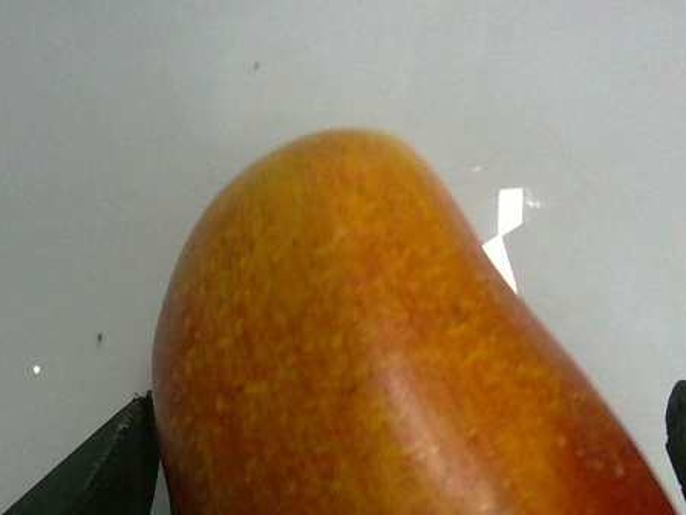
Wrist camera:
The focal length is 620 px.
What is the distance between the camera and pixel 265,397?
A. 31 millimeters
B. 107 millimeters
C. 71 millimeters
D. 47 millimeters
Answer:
C
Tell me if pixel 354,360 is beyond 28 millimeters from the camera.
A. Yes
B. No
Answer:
A
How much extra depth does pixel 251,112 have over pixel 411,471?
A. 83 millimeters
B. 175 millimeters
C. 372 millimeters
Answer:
A
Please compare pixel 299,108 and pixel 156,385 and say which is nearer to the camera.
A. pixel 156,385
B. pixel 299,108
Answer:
A
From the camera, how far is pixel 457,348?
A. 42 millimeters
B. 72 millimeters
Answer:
B
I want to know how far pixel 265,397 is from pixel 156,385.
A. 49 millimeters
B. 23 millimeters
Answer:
B
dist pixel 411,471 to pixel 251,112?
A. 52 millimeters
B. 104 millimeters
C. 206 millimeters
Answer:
B
